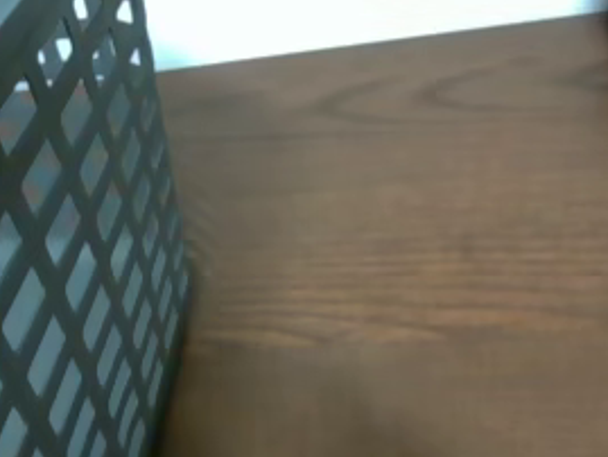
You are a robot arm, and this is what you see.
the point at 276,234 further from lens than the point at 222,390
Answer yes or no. Yes
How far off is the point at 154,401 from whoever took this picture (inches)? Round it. 14 in
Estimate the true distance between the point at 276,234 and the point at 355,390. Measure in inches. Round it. 5 in
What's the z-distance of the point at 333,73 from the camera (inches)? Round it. 25 in
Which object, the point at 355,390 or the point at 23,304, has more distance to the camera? The point at 355,390
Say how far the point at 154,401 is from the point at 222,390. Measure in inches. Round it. 2 in
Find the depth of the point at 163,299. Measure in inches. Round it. 15 in
